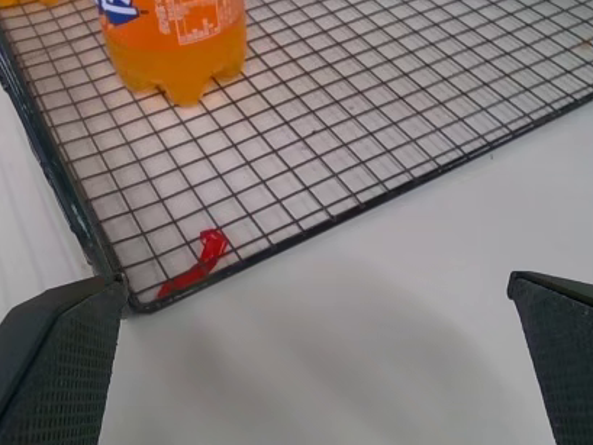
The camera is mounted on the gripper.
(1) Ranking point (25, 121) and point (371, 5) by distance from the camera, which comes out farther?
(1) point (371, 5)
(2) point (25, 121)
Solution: (1)
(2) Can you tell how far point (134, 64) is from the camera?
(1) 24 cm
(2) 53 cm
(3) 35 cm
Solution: (1)
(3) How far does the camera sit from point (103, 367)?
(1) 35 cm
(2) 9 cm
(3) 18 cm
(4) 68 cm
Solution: (2)
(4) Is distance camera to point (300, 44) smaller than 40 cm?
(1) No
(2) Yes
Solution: (2)
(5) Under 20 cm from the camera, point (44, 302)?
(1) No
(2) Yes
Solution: (2)
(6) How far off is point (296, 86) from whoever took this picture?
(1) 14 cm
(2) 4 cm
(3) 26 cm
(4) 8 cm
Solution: (3)
